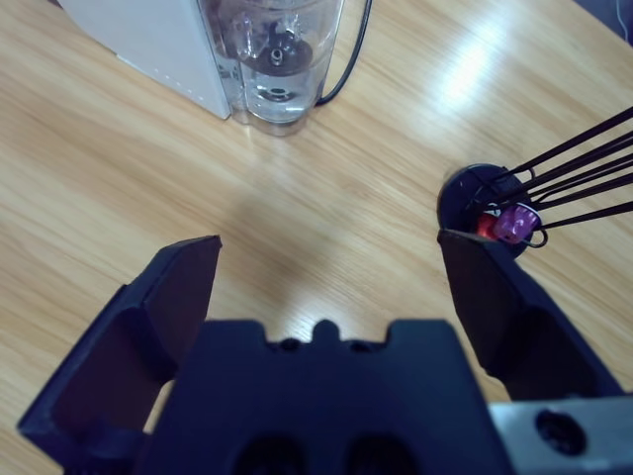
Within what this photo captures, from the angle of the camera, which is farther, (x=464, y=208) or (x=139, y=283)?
(x=464, y=208)

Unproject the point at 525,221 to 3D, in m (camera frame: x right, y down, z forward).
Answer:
(0.168, -0.026, 0.246)

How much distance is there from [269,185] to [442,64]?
249mm

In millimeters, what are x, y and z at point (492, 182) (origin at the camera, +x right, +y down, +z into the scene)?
(177, -74, 311)

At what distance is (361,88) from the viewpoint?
320 mm

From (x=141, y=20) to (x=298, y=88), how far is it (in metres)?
0.117

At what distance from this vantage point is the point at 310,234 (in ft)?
0.961

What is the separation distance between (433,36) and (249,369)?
1.392 ft

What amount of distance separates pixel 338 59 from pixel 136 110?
21.3 centimetres

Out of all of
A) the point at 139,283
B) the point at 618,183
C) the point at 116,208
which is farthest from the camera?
the point at 116,208

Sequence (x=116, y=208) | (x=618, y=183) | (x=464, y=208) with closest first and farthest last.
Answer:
(x=618, y=183), (x=116, y=208), (x=464, y=208)

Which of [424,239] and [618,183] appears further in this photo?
[424,239]

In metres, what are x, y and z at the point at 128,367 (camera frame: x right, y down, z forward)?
(-0.048, 0.028, 0.071)

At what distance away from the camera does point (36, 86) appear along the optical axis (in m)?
0.271

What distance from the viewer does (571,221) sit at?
230 millimetres

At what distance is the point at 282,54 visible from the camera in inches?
7.63

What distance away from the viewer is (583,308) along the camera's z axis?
1.079 feet

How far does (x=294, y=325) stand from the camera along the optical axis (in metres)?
0.280

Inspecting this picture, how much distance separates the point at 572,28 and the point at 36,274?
2.241 feet

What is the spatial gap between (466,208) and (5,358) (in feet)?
1.477

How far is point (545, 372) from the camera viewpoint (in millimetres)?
70

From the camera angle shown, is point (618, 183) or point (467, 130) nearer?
point (618, 183)

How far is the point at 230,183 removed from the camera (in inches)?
11.31
